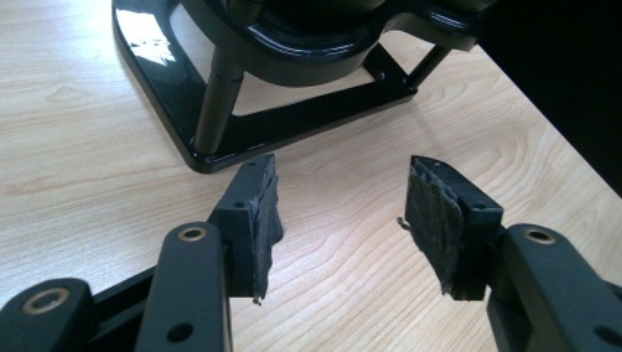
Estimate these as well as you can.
How far away from the viewer does point (x=464, y=279) sit?
Approximately 78 millimetres
What margin of depth does point (x=411, y=134) have over point (x=195, y=236)?
Approximately 256 millimetres
How far does the camera sit from point (x=505, y=248)?
Approximately 69 millimetres
What's the depth of point (x=19, y=244) in this frame?
Approximately 146 millimetres
Estimate the distance that separates point (x=19, y=244) and point (x=44, y=211).
Approximately 18 millimetres
how far point (x=464, y=279) from point (x=195, y=236)
Approximately 65 millimetres
Need depth of point (x=421, y=182) from the camera.
Approximately 96 millimetres
What's the z-distance of point (x=44, y=211) from the camera?
Approximately 157 millimetres
